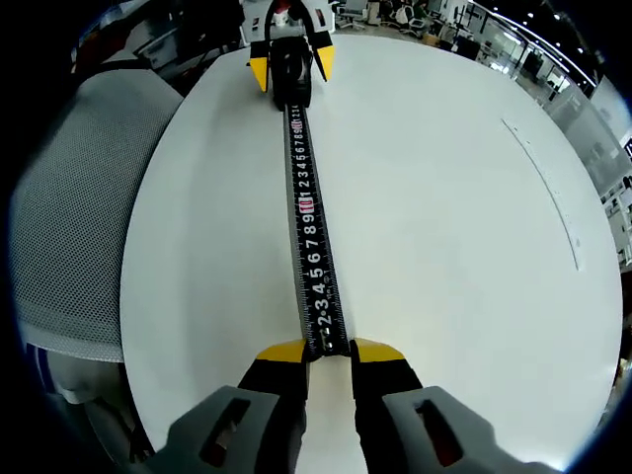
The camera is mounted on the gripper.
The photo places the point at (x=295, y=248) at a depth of 14.1 cm.
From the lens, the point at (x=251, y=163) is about 18.1 cm away.
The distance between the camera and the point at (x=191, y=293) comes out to 13.9 cm.
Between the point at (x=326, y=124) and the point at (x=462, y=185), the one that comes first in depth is the point at (x=462, y=185).
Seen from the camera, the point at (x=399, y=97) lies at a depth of 22.4 cm.
